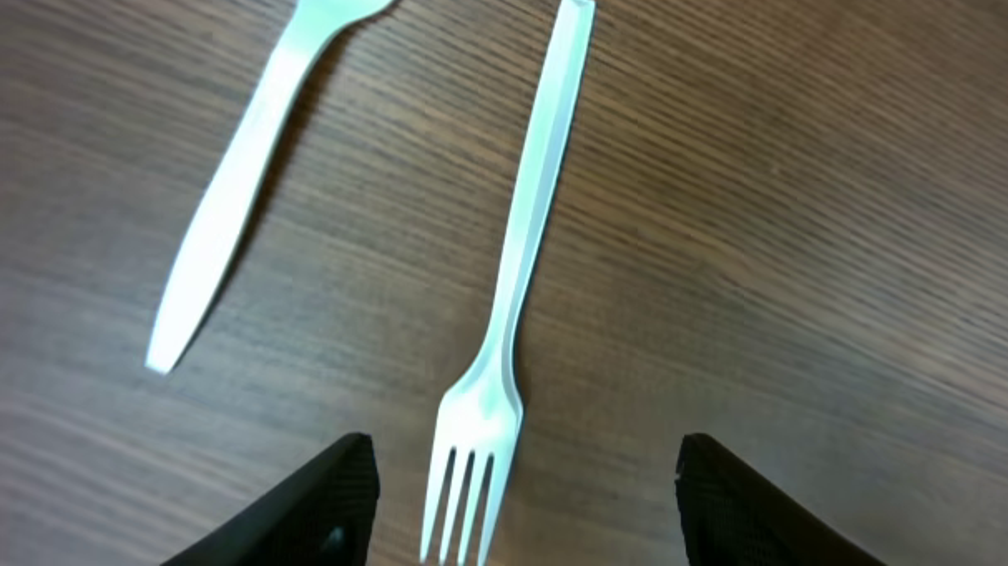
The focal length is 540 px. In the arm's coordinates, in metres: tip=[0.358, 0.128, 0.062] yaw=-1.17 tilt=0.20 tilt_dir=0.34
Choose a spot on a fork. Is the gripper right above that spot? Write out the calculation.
Fork: pixel (482, 409)
Going straight down, the gripper lands at: (527, 318)
Offset right in the picture: about -0.014 m
Offset up in the picture: about -0.029 m
Picture right, in the arm's axes = (cos(yaw), sin(yaw)) = (cos(-1.17), sin(-1.17)) = (0.390, -0.921)
Picture up, in the arm's axes = (-sin(yaw), cos(yaw)) = (0.921, 0.390)
Move = offset right * picture right + offset up * picture up = -0.014 * (0.390, -0.921) + (-0.029) * (0.921, 0.390) = (-0.032, 0.002) m
New position = tip + move = (0.358, 0.128) + (-0.032, 0.002) = (0.326, 0.130) m
Length of the move = sqrt((-0.032)^2 + 0.002^2) = 0.032 m
Lined up (within 0.02 m)? 0.032 >= 0.02, so no
